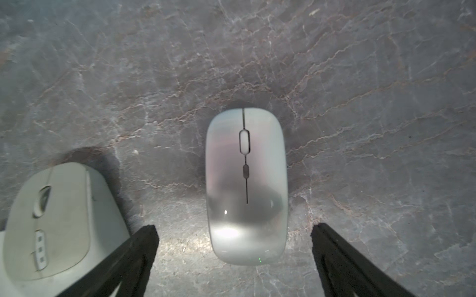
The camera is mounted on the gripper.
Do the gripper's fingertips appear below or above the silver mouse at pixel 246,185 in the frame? Below.
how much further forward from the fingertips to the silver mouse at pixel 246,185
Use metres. 0.027
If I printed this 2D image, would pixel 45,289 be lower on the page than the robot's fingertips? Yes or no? Yes.
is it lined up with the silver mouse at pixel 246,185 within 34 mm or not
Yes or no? Yes.
